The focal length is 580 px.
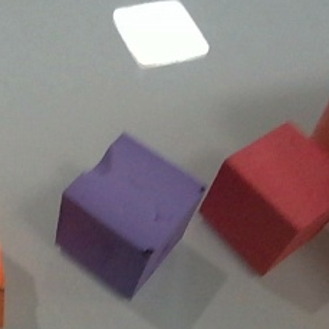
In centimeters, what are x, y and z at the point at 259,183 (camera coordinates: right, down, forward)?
(5.4, 1.1, 34.5)

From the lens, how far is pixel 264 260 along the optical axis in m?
0.364

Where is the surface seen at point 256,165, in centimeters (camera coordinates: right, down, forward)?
(5.3, 0.1, 35.2)

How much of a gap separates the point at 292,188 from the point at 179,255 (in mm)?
81

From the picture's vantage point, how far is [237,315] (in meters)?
0.359

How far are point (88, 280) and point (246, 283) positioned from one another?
0.334ft

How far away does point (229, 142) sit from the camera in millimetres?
440

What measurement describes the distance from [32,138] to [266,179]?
16.2cm

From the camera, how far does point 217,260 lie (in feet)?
1.239

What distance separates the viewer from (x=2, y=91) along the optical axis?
0.422 metres

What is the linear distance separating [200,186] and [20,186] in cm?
12.2

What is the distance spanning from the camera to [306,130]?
0.467 meters

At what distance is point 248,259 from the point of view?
375 millimetres

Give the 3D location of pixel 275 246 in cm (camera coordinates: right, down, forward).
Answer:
(6.4, 4.9, 35.2)

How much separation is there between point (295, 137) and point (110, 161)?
4.73 inches

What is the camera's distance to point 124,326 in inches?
13.16

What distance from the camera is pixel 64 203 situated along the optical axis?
313 mm
